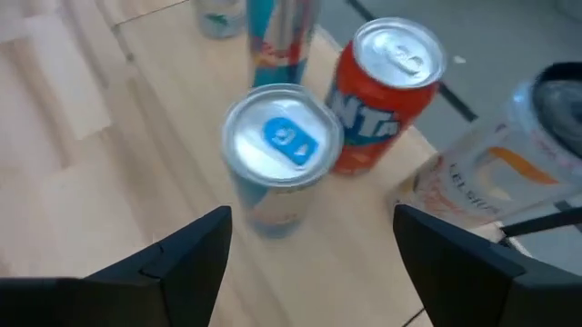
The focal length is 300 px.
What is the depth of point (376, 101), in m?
0.173
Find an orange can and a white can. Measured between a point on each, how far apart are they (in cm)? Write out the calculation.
Orange can: pixel (386, 91), depth ~ 16.7 cm
White can: pixel (510, 173), depth ~ 13.9 cm
Difference across the image ~ 6.7 cm
Depth difference = 16.7 - 13.9 = 2.8 cm
Distance = sqrt(difference across the image**2 + depth difference**2) = sqrt(6.7**2 + 2.8**2) = 7.3 cm
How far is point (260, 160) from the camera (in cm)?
14.3
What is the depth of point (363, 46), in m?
0.177
